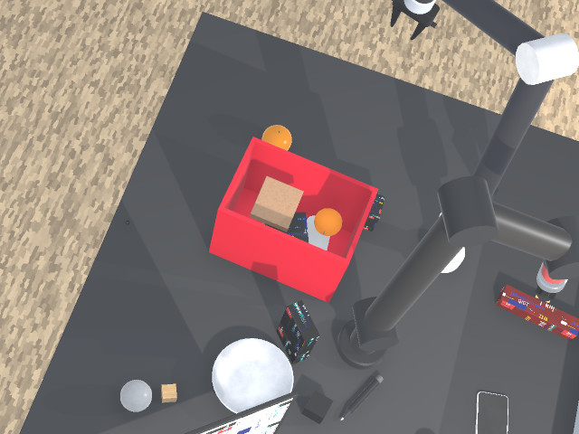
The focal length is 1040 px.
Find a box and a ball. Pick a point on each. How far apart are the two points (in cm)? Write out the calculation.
Box: pixel (276, 203), depth ≈ 228.5 cm
Ball: pixel (136, 395), depth ≈ 215.5 cm
Offset across the image ≈ 49.3 cm
Depth offset = 228.5 − 215.5 = 13.0 cm
Distance = √(offset across the image² + depth offset²) = √(49.3² + 13.0²) = 51.0 cm
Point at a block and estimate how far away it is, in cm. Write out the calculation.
Location: (317, 407)
Opposite edges: (310, 419), (324, 395)
Size in the image = √((324 − 310)² + (419 − 395)²) = 28 px
Real size ≈ 5.9 cm
Depth = focal length × real size ÷ size in the image = 1040 × 5.9 ÷ 28 = 219.1 cm
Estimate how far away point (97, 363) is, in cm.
224.0
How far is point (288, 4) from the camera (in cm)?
362.9
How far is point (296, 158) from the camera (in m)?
2.287
